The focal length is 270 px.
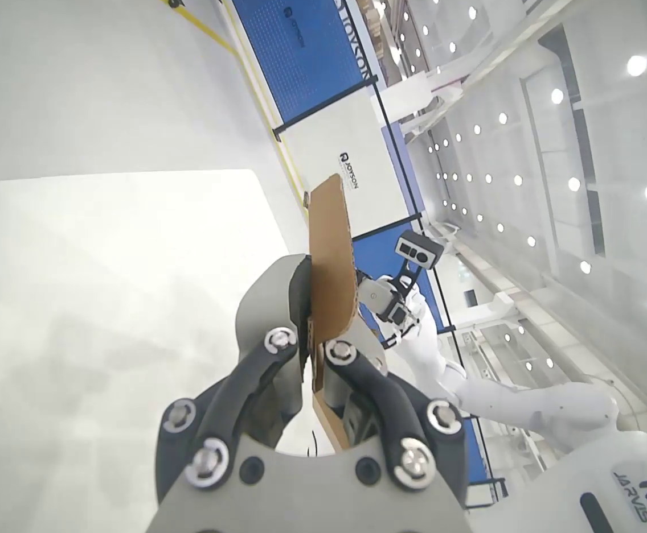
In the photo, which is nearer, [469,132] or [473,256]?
[469,132]

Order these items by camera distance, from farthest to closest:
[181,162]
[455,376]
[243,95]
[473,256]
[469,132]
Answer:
[473,256]
[469,132]
[243,95]
[181,162]
[455,376]

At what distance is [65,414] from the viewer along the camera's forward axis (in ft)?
0.655

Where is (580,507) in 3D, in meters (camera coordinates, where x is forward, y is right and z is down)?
(0.327, 0.356, 0.330)

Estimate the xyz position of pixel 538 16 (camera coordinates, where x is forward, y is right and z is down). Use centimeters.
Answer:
(334.7, 277.6, -322.9)

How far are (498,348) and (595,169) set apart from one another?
12.205 ft

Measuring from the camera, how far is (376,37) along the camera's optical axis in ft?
13.365

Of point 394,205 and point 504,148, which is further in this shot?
point 504,148

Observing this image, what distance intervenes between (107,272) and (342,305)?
0.290m

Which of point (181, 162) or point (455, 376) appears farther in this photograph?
point (181, 162)

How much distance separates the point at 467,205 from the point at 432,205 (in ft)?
2.736

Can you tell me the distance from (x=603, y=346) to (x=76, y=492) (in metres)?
6.160

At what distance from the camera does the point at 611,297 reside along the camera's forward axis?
154.23 inches

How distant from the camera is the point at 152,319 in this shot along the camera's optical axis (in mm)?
310

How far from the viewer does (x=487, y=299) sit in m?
6.240

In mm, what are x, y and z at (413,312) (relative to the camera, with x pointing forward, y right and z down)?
(499, 164, 84)

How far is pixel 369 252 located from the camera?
10.776ft

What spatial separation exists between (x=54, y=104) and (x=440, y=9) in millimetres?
6457

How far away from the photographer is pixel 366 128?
286.4 centimetres

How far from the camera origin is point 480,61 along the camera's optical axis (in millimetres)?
4506

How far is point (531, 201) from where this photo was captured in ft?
16.539

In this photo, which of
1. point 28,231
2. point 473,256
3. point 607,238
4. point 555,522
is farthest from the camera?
point 473,256

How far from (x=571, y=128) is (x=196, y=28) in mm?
4907
